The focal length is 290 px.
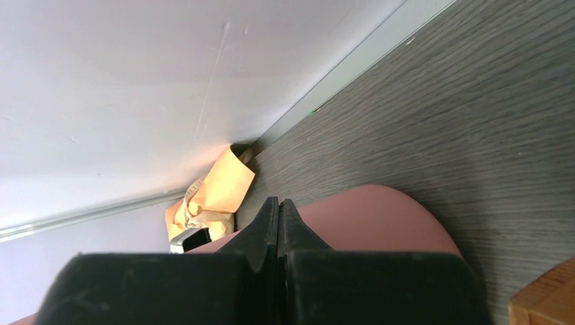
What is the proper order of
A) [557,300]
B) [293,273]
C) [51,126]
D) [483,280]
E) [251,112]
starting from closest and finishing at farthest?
1. [293,273]
2. [557,300]
3. [483,280]
4. [51,126]
5. [251,112]

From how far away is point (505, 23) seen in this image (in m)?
0.125

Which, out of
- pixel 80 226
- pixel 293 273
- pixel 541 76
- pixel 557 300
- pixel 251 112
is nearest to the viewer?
pixel 293 273

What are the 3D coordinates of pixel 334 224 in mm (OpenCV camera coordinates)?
(30, 34, 171)

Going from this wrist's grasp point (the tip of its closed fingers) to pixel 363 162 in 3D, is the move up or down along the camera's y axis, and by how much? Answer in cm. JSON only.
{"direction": "up", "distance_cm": 2.1}

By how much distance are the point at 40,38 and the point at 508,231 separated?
24.0 centimetres

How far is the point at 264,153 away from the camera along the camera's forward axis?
0.440m

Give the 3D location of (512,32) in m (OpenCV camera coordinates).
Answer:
(0.097, -0.057, 0.123)

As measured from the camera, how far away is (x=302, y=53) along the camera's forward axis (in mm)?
221

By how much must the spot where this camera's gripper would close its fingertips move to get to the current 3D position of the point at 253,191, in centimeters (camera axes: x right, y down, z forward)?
(-5.1, 2.7, 38.3)

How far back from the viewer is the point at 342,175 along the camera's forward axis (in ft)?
0.865

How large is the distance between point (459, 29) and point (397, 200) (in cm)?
9.8

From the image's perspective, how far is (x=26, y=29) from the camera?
12.6 centimetres

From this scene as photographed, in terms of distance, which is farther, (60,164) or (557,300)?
(60,164)

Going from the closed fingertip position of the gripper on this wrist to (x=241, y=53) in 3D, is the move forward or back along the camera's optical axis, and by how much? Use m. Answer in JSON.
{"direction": "forward", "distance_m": 0.049}

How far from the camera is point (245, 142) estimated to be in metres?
0.490

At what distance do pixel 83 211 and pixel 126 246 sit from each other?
0.523ft

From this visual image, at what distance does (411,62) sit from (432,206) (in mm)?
89

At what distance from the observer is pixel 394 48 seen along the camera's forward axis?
0.182 m

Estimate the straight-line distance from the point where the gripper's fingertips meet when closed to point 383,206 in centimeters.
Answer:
7.1

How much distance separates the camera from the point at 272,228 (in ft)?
0.319

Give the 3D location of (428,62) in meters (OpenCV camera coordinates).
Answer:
(0.081, -0.058, 0.163)

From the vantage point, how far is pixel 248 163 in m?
0.523

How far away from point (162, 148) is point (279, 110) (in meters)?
0.171

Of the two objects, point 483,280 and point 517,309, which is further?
point 483,280

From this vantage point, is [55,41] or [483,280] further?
[483,280]

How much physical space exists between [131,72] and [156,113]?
85mm
